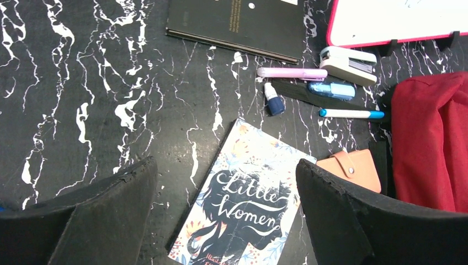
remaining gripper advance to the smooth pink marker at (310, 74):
9.4 inches
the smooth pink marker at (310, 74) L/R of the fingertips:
Right
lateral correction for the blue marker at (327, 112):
Right: 6.5 inches
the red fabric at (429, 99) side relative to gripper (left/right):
Right
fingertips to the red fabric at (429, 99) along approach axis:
7.4 inches
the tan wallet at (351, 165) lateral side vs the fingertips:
Right
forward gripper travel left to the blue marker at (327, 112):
7.8 inches
